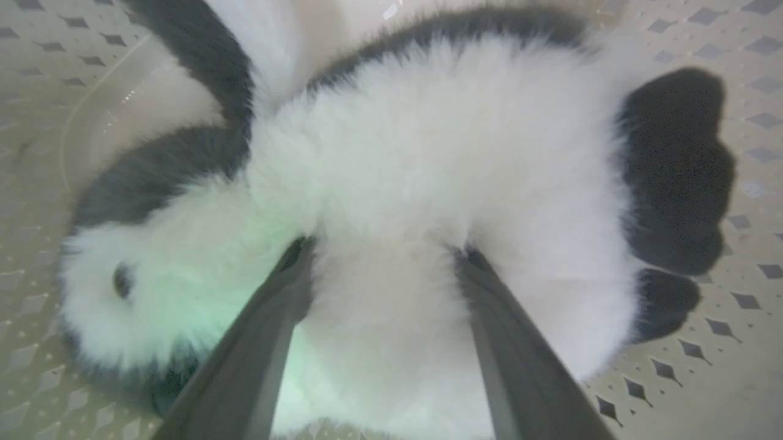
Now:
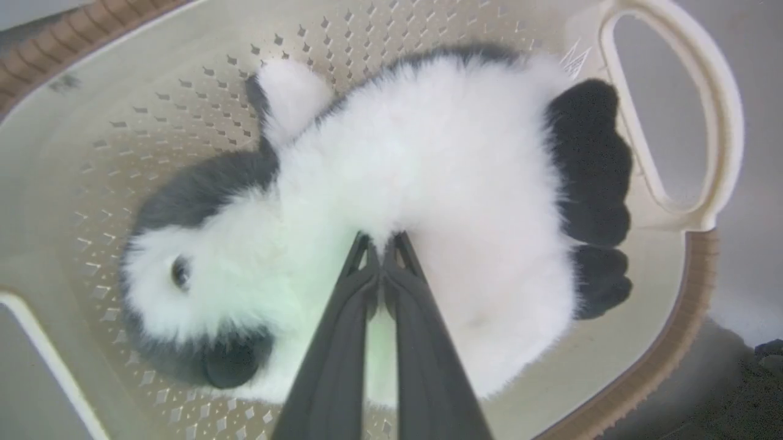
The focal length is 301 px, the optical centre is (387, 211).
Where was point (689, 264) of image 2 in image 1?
out of view
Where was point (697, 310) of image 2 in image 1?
out of view
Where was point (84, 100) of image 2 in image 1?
out of view
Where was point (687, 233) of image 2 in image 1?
out of view
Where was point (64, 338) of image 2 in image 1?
out of view
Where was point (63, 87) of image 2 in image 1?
out of view
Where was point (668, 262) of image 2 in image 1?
out of view
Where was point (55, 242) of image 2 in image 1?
out of view
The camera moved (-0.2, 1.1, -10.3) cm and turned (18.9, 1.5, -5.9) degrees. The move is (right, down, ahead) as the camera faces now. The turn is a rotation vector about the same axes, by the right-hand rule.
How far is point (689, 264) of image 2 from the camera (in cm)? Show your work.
In image 1: out of view, so can't triangulate
Estimated depth ~ 14.5 cm
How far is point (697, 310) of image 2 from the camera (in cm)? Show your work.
In image 1: out of view, so can't triangulate
Estimated depth ~ 14.0 cm
